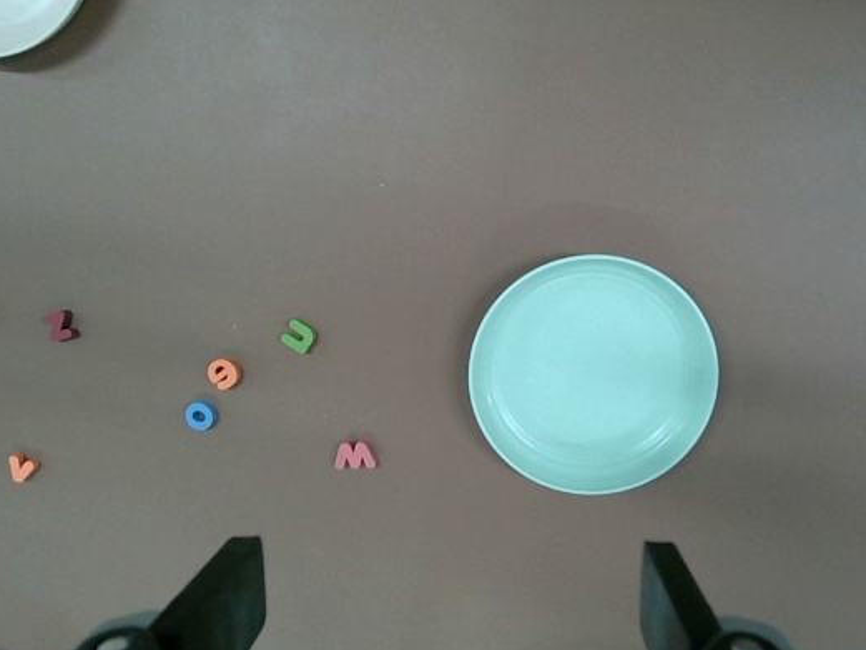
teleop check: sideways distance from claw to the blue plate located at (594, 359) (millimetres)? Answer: 91 millimetres right
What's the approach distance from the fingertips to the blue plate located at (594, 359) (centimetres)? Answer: 36.5 centimetres
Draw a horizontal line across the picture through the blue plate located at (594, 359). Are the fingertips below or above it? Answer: below
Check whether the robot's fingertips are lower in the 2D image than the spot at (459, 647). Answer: no
